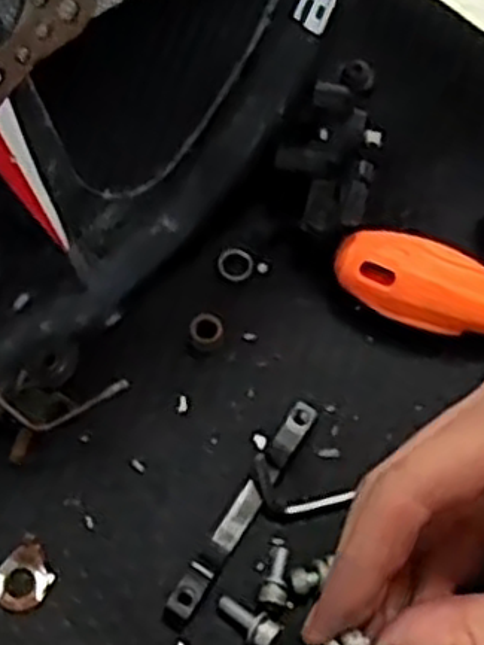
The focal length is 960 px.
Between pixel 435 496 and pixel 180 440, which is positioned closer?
pixel 435 496

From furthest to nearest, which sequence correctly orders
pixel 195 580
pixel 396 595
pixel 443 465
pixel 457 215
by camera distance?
1. pixel 457 215
2. pixel 195 580
3. pixel 396 595
4. pixel 443 465

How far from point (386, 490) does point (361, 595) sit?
2.7 cm

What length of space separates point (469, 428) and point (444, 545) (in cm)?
5.1

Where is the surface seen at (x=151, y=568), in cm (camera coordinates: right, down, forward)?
(-3.1, 8.4, 33.4)

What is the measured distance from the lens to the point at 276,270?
39.4 cm

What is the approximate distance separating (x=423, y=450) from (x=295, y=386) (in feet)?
0.392

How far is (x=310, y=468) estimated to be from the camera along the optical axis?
0.357 m

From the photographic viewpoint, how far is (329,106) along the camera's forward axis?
1.239 ft

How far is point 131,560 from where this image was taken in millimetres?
335

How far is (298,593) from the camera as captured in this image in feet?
1.090

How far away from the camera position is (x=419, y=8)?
1.549ft

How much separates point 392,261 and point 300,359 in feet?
0.171

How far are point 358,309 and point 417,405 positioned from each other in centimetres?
4.4

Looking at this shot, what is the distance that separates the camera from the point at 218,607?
1.084ft

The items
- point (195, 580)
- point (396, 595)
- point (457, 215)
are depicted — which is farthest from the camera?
point (457, 215)

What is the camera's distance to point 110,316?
0.378 metres

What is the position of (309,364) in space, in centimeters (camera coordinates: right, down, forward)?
(2.6, 1.6, 37.6)

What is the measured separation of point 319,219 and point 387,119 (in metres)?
0.079

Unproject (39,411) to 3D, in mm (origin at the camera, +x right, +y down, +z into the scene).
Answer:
(-73, 32, 345)

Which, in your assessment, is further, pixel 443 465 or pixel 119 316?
pixel 119 316

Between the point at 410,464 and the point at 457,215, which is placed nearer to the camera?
the point at 410,464

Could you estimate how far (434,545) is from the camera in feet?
0.935
